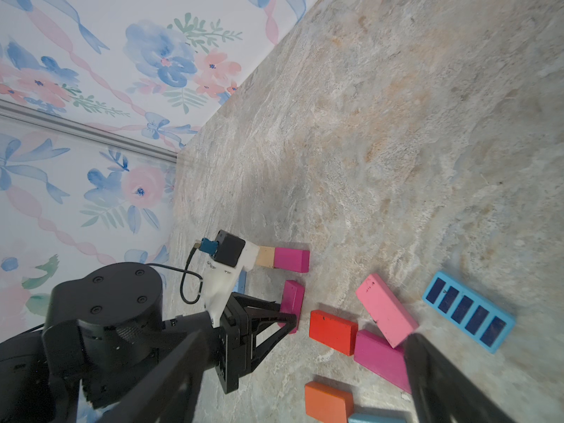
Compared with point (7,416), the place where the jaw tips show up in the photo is higher.
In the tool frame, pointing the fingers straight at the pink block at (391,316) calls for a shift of 7.8 cm to the right and 10.0 cm down.
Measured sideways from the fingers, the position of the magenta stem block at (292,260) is 2.6 cm to the left.
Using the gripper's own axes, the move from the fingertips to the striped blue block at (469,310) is 12.6 cm to the right, 6.3 cm down and 7.5 cm forward.
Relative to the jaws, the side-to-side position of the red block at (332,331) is 2.5 cm to the right.
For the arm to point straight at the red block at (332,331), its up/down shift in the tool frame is 15.0 cm down.
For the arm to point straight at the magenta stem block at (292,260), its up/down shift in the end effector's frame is 12.0 cm down.
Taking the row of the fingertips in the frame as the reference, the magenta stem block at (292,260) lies above it.
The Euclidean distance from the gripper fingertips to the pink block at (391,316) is 16.3 cm.
